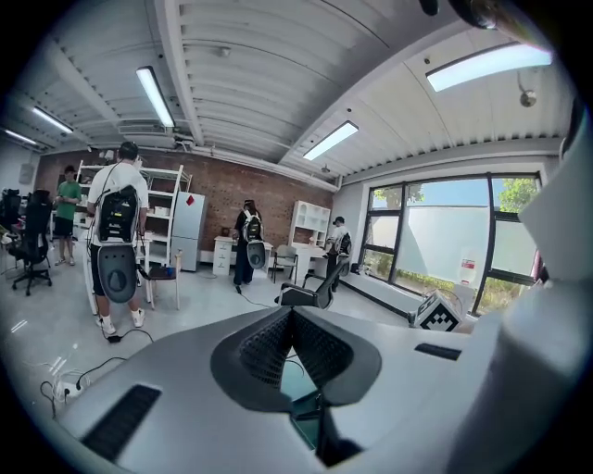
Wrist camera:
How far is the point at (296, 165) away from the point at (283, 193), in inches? 32.9in
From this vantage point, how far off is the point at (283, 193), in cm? 346.1cm
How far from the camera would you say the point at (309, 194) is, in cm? 376.2cm
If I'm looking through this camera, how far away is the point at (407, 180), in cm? 234.6cm
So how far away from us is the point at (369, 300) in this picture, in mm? 2485mm
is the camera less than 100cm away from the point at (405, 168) no
